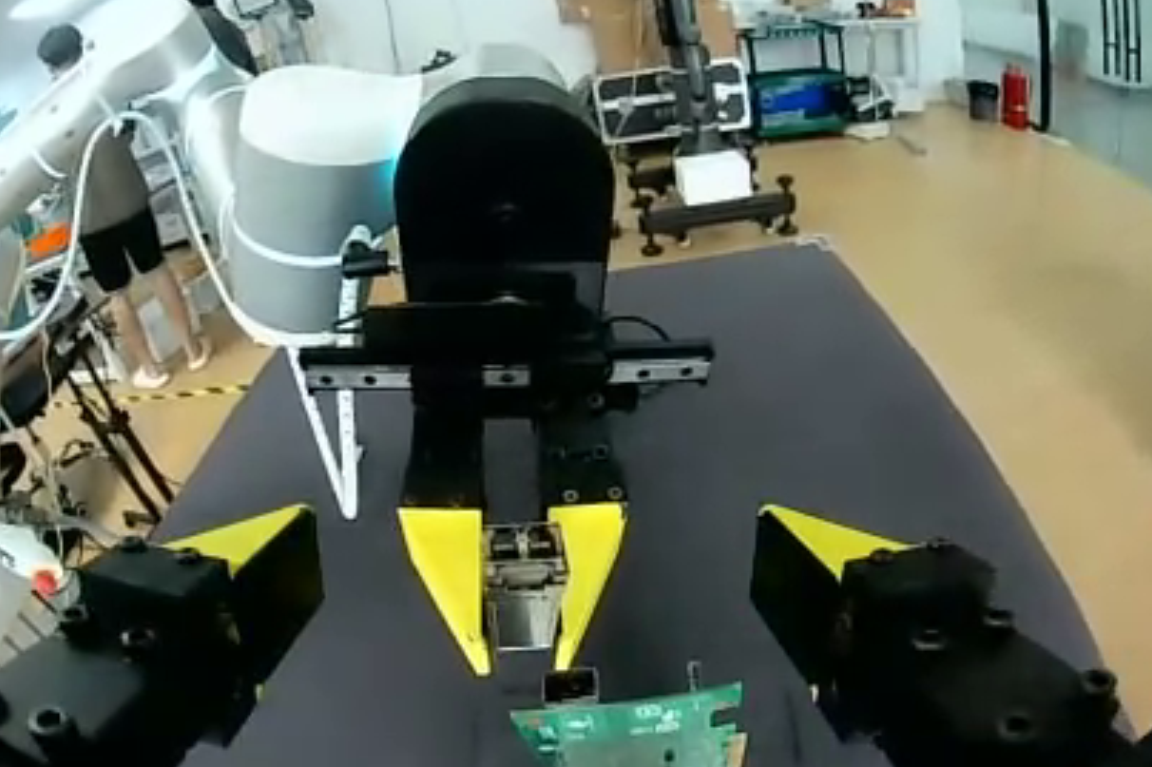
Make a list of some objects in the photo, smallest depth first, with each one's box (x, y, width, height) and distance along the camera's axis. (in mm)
red fire extinguisher: [1001, 63, 28, 68], 3007 mm
black trash bin: [967, 80, 34, 43], 3176 mm

